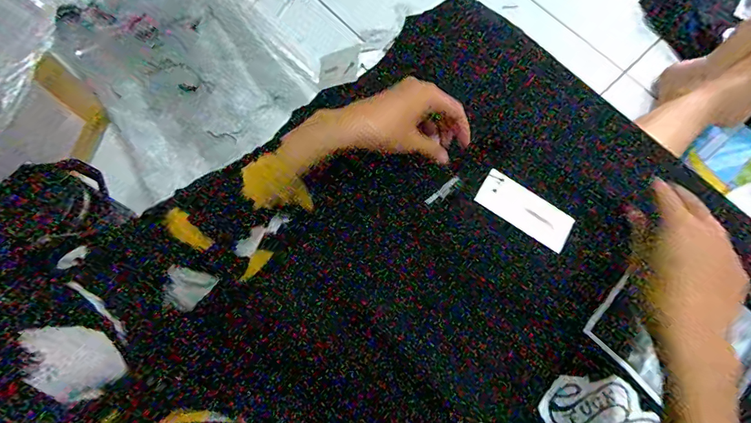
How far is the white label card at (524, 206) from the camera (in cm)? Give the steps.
Opposite edges: (481, 183), (568, 238)
Physical size ≈ 9.6 cm
Size in the image = √((568 - 481)² + (238 - 183)²) = 103 px
Focal length ≈ 440 px
Distance = focal length × physical size / size in the image = 440 × 9.6 / 103 = 41.0 cm
